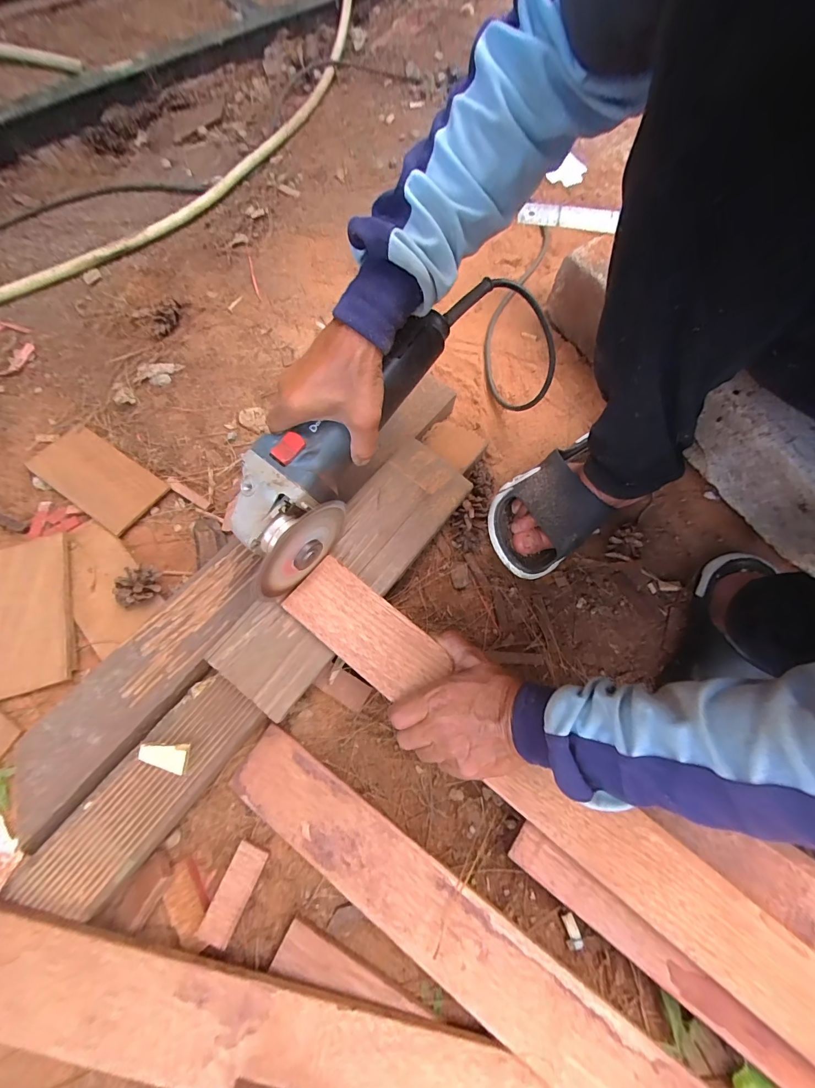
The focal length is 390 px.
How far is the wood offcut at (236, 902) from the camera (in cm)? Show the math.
Opposite edges: (254, 846), (205, 948)
Actual size ≈ 9.7 cm
Size in the image = √((254 − 205)² + (948 − 846)²) = 113 px
Depth = focal length × actual size ÷ size in the image = 390 × 9.7 ÷ 113 = 33.5 cm
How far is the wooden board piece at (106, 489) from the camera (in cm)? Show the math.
Opposite edges: (52, 443), (146, 514)
Actual size ≈ 14.1 cm
Size in the image = √((146 − 52)² + (514 − 443)²) = 118 px
Depth = focal length × actual size ÷ size in the image = 390 × 14.1 ÷ 118 = 46.6 cm
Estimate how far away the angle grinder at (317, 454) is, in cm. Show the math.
Opposite edges: (482, 282), (290, 592)
Actual size ≈ 33.0 cm
Size in the image = √((482 − 290)² + (592 − 282)²) = 365 px
Depth = focal length × actual size ÷ size in the image = 390 × 33.0 ÷ 365 = 35.3 cm
